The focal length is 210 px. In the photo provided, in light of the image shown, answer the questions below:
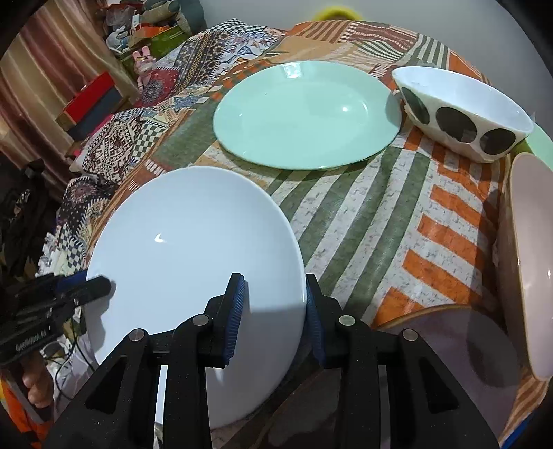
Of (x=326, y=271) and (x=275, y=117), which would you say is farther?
(x=275, y=117)

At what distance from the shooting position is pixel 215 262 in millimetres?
137

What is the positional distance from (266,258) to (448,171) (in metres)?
0.140

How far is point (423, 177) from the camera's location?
0.112m

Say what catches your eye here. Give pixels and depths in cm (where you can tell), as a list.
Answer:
- flat mint-green oval plate [307, 114]: 18.2 cm
- counter [397, 214]: 11.2 cm
- pale pinkish bowl [532, 262]

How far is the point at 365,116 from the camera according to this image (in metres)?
0.165

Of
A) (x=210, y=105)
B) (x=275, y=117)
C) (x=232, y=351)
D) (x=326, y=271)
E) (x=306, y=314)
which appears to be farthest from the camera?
(x=210, y=105)

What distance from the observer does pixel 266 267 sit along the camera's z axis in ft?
0.387

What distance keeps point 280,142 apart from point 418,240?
12.9 centimetres

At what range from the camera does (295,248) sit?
10.9cm

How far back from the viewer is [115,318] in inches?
5.22

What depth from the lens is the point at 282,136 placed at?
0.569 ft

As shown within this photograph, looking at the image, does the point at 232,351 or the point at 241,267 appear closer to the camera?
the point at 232,351

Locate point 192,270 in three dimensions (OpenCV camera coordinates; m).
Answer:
(-0.055, 0.029, 0.141)

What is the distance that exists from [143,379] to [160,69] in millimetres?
895

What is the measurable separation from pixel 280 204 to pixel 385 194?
7.1 cm

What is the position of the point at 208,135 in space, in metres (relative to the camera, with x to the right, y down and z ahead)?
(-0.063, -0.095, 0.196)

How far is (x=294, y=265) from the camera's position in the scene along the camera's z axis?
0.353ft
